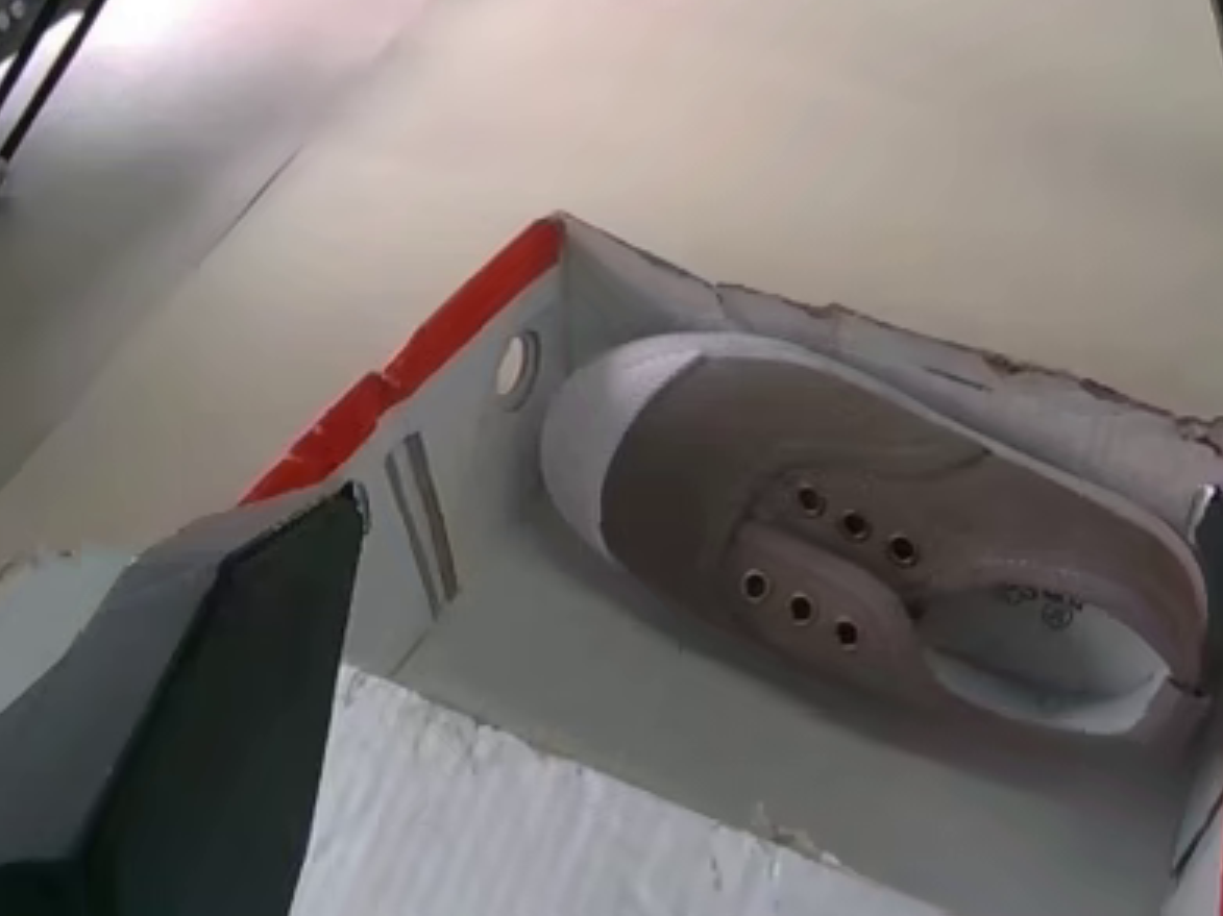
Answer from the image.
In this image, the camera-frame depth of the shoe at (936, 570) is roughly 27.9 cm.
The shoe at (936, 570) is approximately 6.5 cm in width.
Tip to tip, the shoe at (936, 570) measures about 16.4 cm.
